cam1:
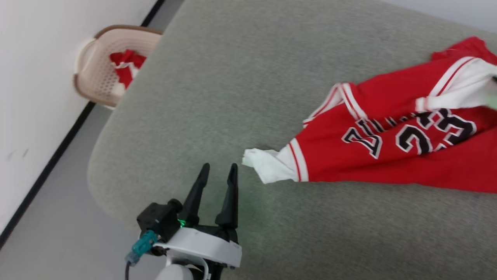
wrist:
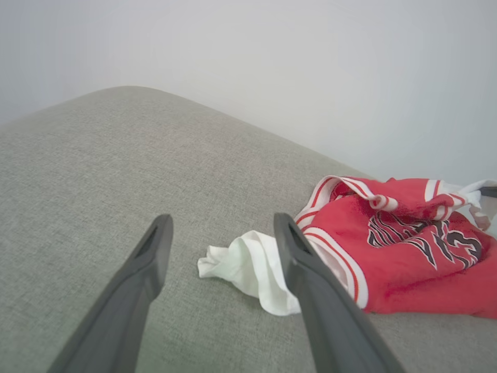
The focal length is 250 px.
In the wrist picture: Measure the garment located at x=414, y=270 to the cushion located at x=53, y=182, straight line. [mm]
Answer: 323mm
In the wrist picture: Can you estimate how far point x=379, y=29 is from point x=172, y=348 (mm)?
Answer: 547mm
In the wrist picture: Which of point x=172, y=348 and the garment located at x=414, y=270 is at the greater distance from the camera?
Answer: The garment located at x=414, y=270
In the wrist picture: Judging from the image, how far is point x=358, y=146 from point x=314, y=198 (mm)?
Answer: 343mm
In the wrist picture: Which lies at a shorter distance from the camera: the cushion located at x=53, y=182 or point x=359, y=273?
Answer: Point x=359, y=273
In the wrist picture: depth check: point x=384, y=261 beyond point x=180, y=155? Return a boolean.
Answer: False
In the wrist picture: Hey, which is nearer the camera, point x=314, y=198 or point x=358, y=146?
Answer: Point x=314, y=198
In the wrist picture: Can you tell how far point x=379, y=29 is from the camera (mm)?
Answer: 444mm
